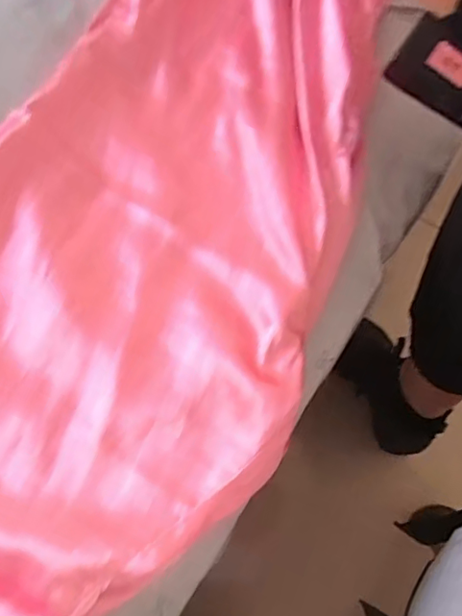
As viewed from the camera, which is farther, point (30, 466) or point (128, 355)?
point (128, 355)

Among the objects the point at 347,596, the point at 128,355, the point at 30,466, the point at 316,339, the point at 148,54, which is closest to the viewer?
the point at 30,466

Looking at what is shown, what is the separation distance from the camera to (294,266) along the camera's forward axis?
1.238ft

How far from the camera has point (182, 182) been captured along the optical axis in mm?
412

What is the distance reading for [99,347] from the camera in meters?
0.36

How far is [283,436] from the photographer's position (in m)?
0.34

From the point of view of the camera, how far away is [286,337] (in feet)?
1.19

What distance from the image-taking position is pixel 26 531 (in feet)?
1.01

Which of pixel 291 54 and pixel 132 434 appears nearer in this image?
pixel 132 434

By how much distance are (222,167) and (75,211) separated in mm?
107

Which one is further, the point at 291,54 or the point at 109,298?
the point at 291,54

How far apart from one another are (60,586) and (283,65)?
377 mm

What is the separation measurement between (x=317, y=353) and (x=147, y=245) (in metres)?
0.14

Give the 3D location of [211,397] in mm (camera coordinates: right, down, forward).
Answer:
(-13, 59, 348)

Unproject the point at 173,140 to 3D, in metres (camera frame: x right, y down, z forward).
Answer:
(-0.043, -0.111, 0.421)

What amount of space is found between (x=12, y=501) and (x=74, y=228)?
0.606 feet

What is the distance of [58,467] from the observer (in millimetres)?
327

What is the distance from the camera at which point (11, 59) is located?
43.1 centimetres

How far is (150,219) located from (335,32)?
0.18 metres

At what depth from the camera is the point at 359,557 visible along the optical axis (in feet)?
2.30

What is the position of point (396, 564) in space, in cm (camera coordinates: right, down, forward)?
(21.4, 33.7, 69.2)

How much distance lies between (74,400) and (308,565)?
50.8cm

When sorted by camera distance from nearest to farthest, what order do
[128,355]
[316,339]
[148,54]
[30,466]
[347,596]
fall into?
[30,466] → [128,355] → [316,339] → [148,54] → [347,596]
